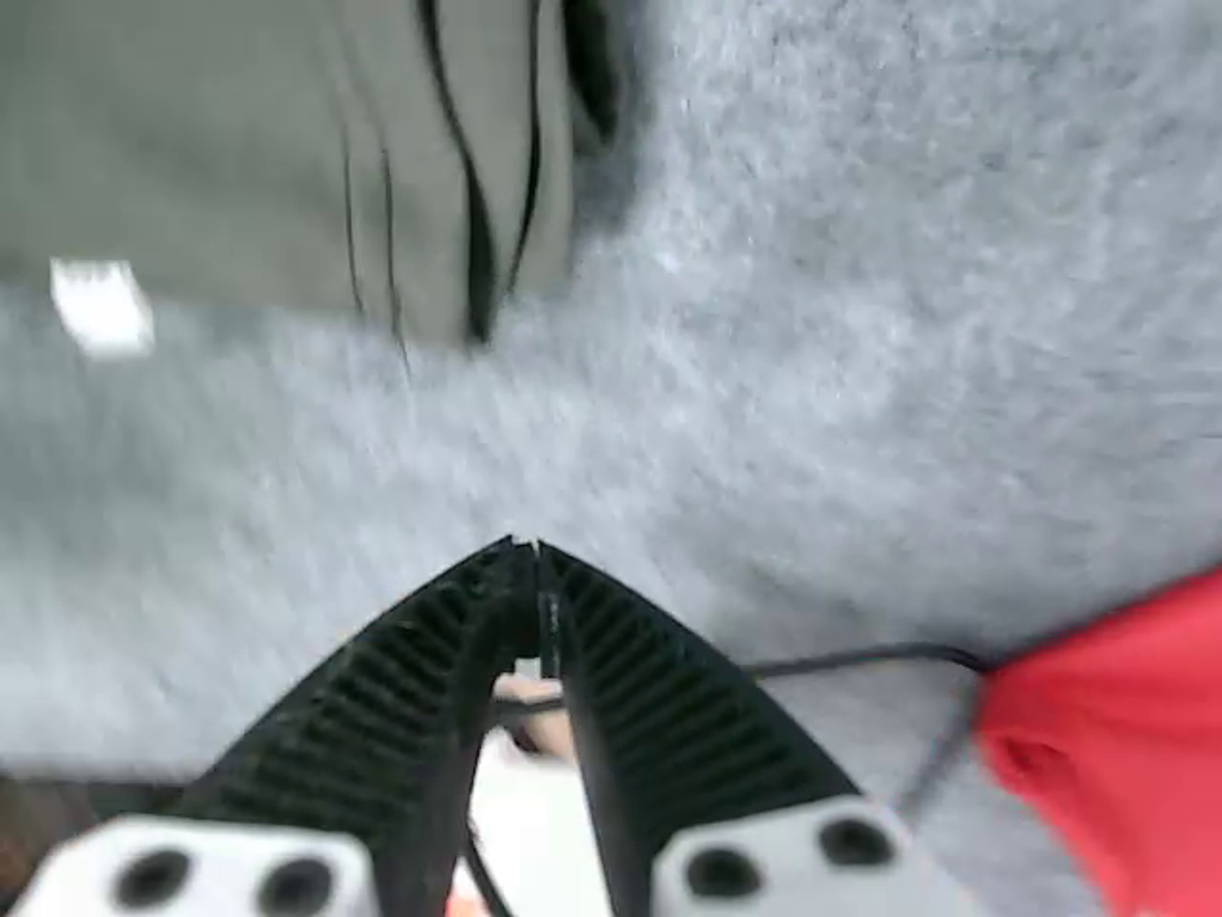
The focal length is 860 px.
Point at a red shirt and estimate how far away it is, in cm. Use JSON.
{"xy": [1127, 747], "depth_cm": 20.9}
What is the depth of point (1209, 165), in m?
0.152
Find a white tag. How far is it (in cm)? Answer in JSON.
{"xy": [102, 308], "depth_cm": 18.0}
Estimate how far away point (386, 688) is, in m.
0.098
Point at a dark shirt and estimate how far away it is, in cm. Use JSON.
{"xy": [289, 155], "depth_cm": 16.1}
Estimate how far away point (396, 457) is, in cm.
19.5
